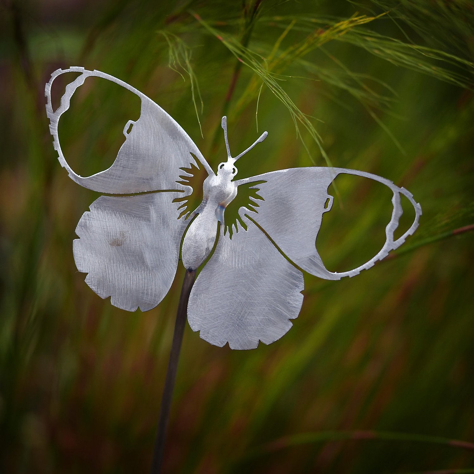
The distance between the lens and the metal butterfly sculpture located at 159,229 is 0.320 metres.
